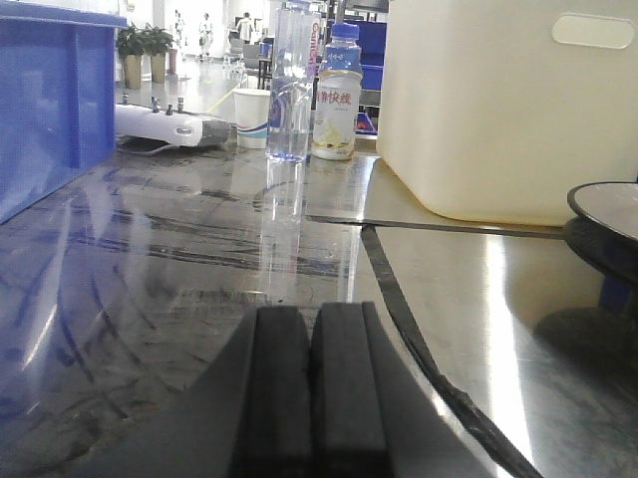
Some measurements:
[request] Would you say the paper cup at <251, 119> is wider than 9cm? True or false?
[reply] false
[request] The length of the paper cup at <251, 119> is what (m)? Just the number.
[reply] 0.087
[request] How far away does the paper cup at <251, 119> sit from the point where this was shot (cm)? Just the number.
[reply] 71.8
